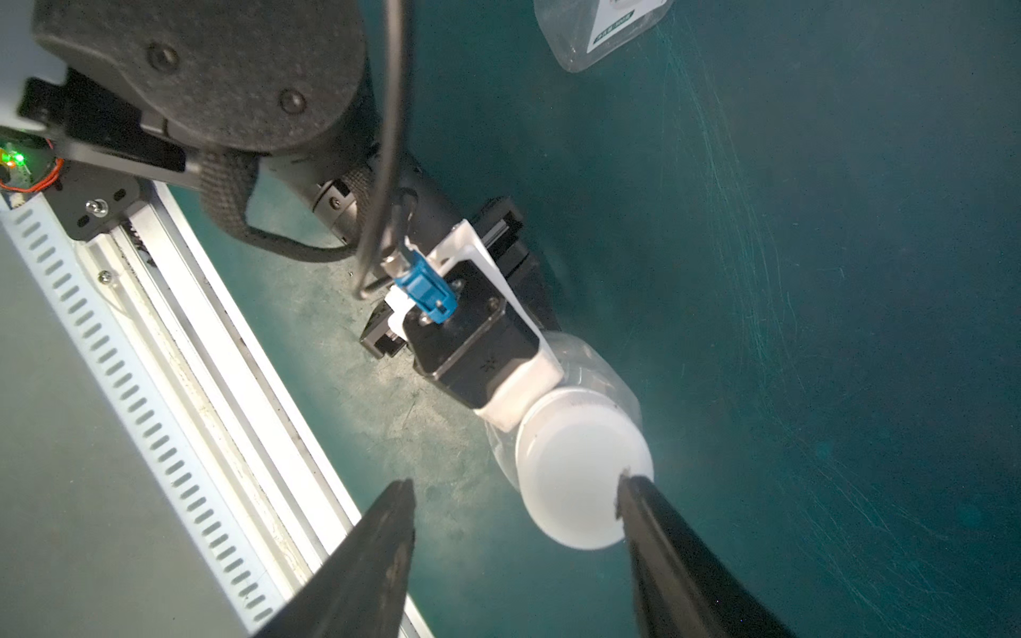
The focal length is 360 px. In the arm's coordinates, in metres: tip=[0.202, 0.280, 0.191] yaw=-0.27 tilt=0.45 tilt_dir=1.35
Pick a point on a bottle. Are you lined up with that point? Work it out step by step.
Bottle: at (586, 27)
Spot straight below the gripper: (515, 446)
Offset right in the image ~ 0.041 m
Offset up in the image ~ 0.207 m
Image right, in the arm's axes = (cos(yaw), sin(yaw)) = (cos(-0.27), sin(-0.27)) = (0.964, -0.267)
Image up, in the arm's axes = (-sin(yaw), cos(yaw)) = (0.267, 0.964)
Move = offset right * image right + offset up * image up = 0.041 * (0.964, -0.267) + 0.207 * (0.267, 0.964) = (0.095, 0.189) m
Goal = tip + move = (0.202, 0.280) + (0.095, 0.189) = (0.297, 0.469) m
Distance to move = sqrt(0.095**2 + 0.189**2) = 0.212 m
Lined up (within 0.02 m)? 0.212 >= 0.02, so no
